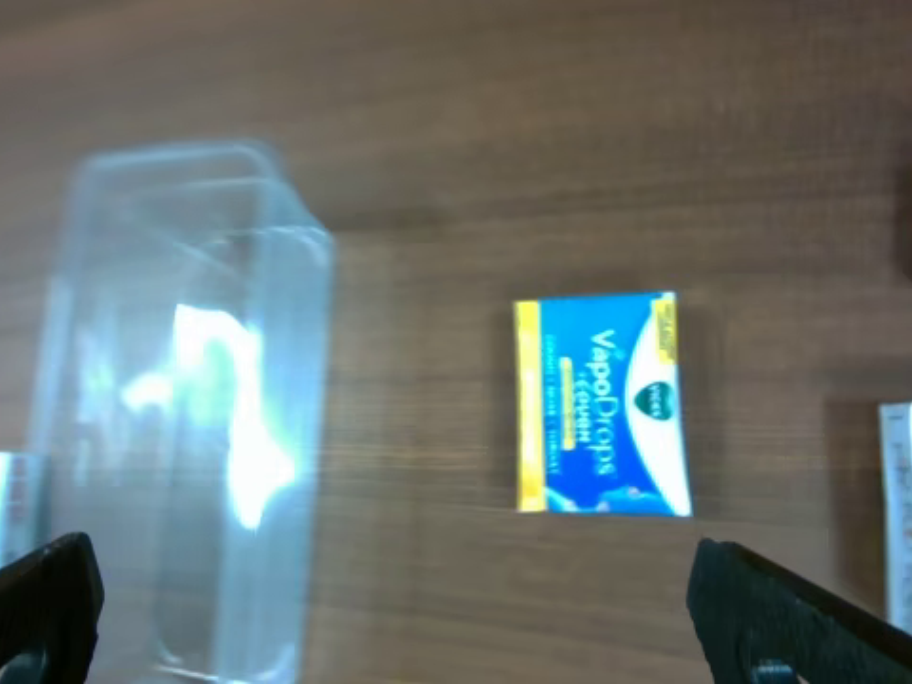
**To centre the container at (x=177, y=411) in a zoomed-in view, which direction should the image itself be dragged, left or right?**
right

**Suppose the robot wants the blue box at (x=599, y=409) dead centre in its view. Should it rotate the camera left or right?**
right

